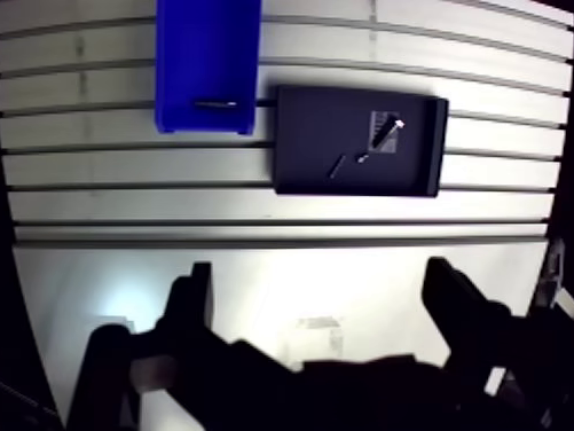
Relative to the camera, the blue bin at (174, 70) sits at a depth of 47.6 cm.
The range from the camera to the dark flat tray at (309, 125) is 50.7 cm.
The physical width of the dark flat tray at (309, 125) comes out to 12.9 cm.
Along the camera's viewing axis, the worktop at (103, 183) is 53.4 cm out.
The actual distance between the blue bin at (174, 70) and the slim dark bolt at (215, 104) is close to 6.2 cm.
